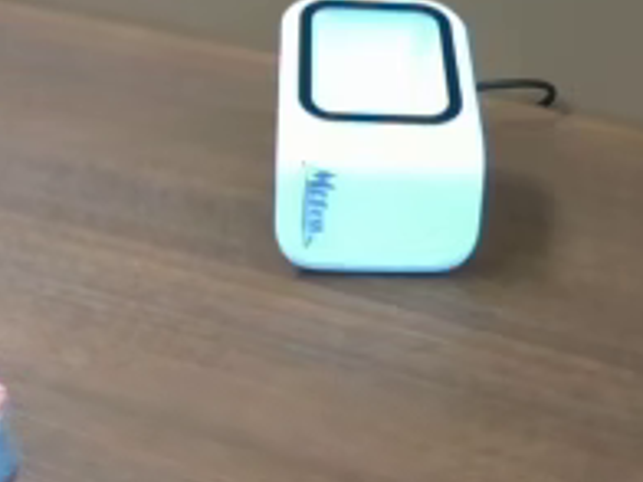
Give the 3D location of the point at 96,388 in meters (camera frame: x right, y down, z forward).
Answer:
(-0.080, 0.052, 0.406)

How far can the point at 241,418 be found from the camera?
39.6 centimetres

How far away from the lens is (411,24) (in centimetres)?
50.3

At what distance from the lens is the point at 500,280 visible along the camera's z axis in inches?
18.69

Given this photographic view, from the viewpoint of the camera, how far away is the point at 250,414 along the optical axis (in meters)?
0.398

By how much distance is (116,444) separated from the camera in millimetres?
383

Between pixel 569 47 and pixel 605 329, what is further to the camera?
pixel 569 47

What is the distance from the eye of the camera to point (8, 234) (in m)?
0.494

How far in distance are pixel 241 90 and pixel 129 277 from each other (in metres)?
0.200

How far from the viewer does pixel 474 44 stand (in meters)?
0.634

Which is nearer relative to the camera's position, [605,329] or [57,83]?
[605,329]

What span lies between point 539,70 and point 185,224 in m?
0.247

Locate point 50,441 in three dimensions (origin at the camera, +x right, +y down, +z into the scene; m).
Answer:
(-0.090, 0.066, 0.382)

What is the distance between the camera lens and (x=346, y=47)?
0.489 metres

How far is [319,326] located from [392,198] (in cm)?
6.2

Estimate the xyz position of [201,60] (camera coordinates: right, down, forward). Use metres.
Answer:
(-0.073, -0.114, 0.672)

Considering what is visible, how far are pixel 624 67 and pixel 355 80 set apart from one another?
0.689 feet

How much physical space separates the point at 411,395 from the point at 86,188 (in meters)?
0.209

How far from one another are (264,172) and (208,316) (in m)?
0.125

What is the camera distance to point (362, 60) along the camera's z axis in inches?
19.12
